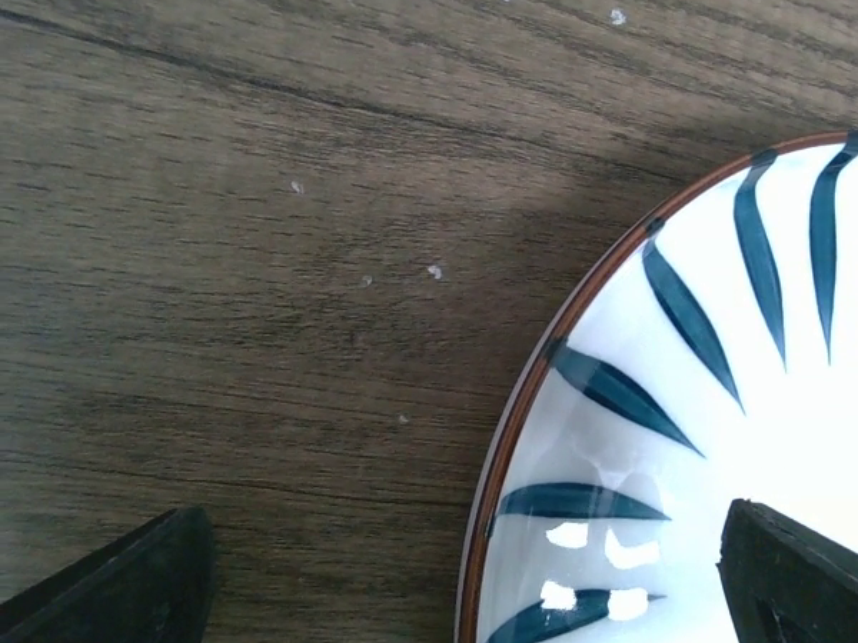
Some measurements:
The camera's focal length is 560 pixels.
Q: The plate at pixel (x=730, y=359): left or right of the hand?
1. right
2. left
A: 1
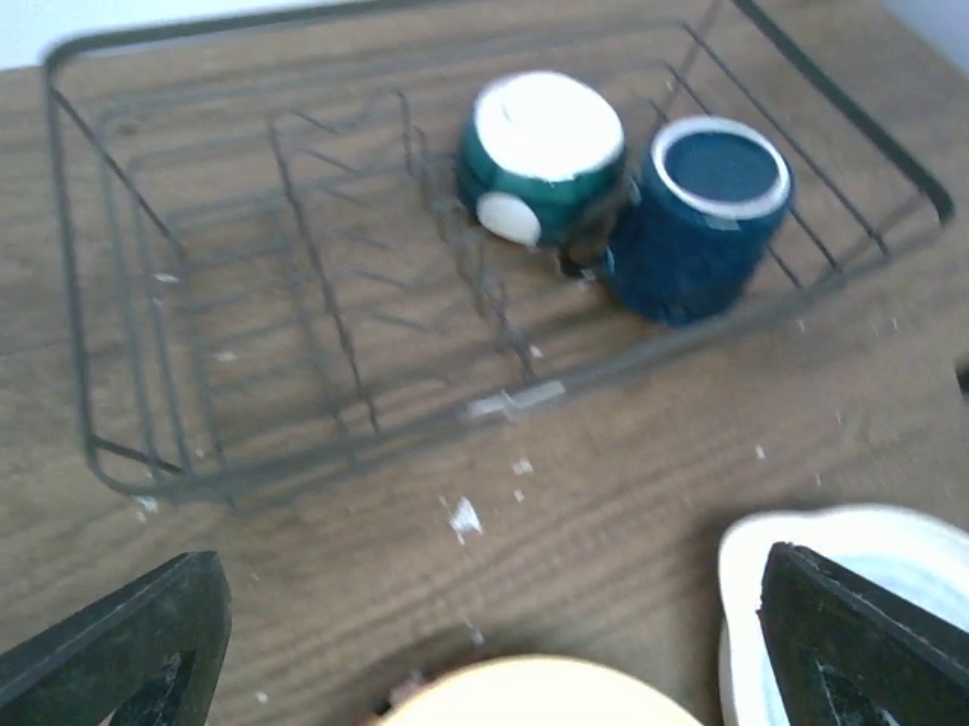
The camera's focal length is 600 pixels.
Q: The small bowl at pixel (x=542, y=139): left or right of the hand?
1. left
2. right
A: 2
